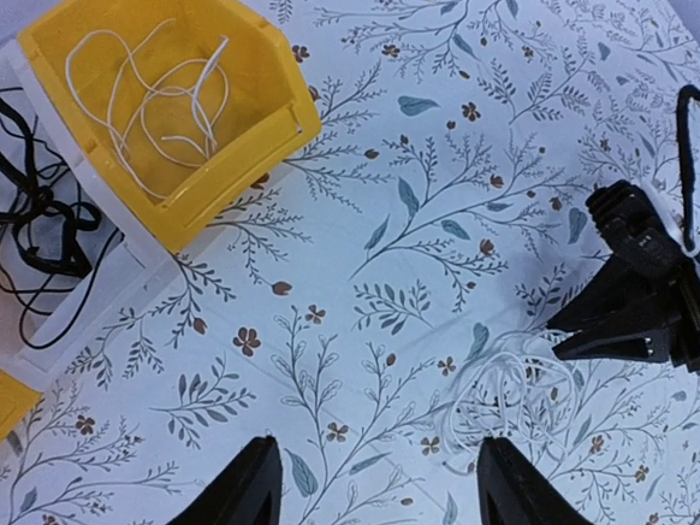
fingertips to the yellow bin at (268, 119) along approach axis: 171 mm
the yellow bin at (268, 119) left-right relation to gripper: left
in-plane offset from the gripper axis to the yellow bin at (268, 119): 64 mm left; 59 mm up
